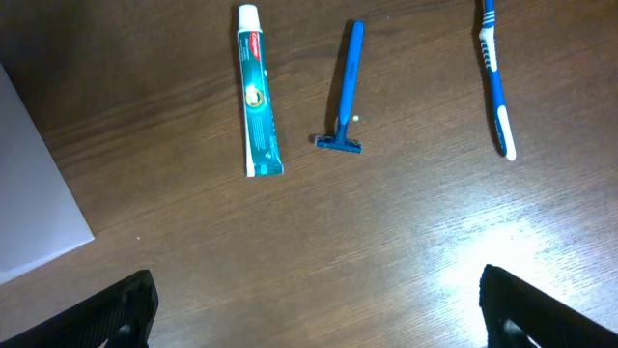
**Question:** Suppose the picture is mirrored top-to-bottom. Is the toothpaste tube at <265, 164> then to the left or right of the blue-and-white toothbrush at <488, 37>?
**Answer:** left

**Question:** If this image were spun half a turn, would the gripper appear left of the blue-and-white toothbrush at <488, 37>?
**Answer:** no

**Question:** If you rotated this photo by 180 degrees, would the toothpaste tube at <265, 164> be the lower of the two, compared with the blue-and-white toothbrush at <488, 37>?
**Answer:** no

